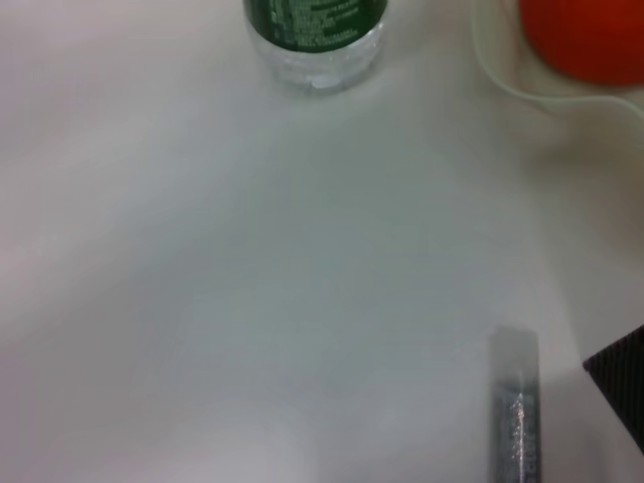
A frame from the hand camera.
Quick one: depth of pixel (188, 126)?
Around 0.262 m.
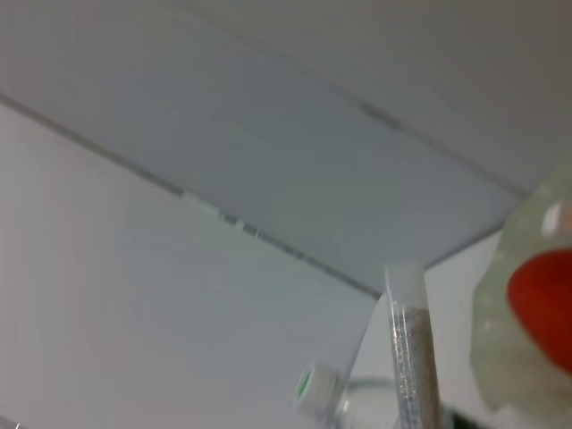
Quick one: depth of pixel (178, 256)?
Around 0.867 m.
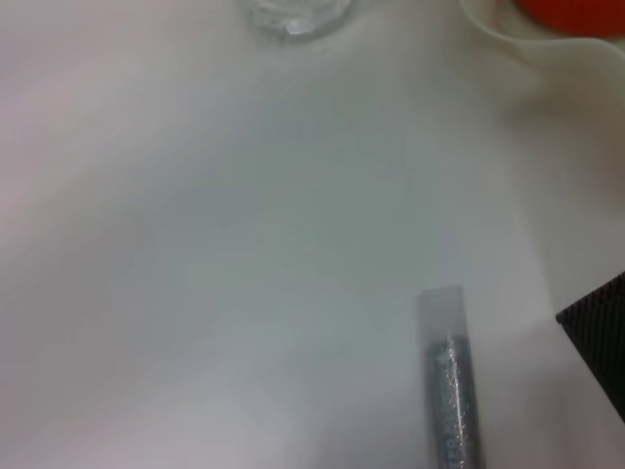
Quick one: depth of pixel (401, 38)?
Around 0.250 m.
